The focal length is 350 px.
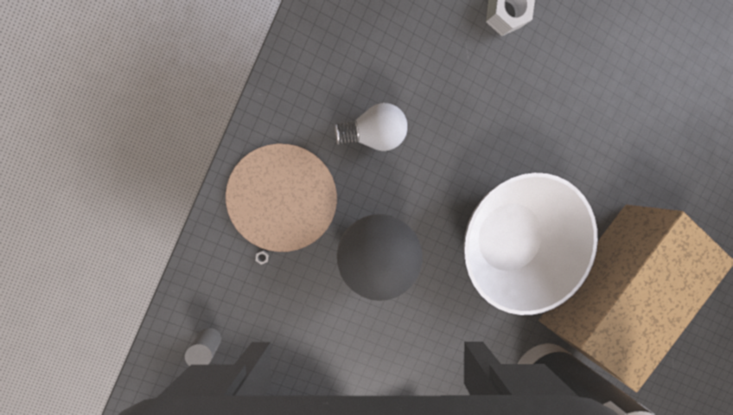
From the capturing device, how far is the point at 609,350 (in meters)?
0.288

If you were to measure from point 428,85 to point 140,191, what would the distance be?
0.846 m

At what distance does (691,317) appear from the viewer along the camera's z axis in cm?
29.7

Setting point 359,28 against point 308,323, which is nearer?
point 359,28

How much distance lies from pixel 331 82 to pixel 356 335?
0.220m

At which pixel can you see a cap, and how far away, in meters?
[203, 347], 0.263 meters

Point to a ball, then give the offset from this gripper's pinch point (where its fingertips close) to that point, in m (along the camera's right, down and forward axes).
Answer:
[379,257], offset (0.009, -0.027, 0.099)

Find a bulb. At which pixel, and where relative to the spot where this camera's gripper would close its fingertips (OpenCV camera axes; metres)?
(375, 128), offset (0.006, -0.120, 0.120)

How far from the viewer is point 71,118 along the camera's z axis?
82.5 cm

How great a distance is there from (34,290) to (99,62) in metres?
0.582

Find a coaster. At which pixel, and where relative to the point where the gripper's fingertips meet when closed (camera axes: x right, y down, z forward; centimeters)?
(281,197), offset (-7.0, -6.9, 14.5)

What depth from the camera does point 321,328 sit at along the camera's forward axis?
0.304 metres

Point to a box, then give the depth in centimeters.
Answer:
[640, 291], 28.6 centimeters

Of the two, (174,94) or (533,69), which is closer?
(533,69)

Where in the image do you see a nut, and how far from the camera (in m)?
[262,252], 0.284 m

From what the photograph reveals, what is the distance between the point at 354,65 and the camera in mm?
284

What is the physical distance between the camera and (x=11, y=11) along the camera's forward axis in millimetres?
784

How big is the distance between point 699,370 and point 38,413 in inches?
53.49

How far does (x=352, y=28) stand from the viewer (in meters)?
0.280

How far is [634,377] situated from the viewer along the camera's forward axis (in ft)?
0.969

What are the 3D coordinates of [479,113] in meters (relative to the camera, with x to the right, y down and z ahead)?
(0.099, -0.083, 0.304)

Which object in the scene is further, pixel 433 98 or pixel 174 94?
pixel 174 94

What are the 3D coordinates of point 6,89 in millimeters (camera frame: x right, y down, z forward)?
(-833, -273, 799)
